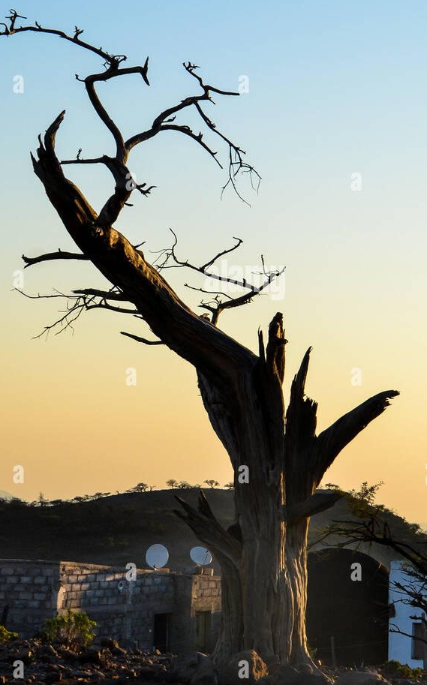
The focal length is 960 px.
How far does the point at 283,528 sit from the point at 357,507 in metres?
6.77

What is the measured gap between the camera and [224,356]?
43.3 ft

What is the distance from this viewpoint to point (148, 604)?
24.9 metres

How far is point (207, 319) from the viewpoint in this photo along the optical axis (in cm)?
1361

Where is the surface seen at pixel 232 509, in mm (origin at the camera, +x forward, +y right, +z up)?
(55387, 1093, -9648)

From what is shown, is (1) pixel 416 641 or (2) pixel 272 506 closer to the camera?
(2) pixel 272 506

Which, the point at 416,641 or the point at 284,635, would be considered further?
the point at 416,641

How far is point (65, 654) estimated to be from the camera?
1364 cm

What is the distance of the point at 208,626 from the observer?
2685cm

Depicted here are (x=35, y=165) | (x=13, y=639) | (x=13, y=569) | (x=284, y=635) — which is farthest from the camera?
(x=13, y=569)

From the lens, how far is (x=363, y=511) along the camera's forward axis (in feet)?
63.5

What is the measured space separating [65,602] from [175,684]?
34.6 ft

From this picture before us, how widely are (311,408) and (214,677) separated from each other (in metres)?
3.81

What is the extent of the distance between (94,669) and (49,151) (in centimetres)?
676

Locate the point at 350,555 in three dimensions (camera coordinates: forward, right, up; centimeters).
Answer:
(2508, 358, -558)

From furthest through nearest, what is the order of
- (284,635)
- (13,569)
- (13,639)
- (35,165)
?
(13,569) → (13,639) → (284,635) → (35,165)

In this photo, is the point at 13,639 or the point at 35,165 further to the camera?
the point at 13,639

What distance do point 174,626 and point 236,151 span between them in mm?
15841

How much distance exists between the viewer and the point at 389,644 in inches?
1017

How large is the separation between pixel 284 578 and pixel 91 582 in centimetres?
1108

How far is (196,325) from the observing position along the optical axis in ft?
42.5

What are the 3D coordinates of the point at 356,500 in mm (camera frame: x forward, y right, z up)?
(19734, 2962, -3253)

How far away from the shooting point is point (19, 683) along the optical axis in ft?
38.2
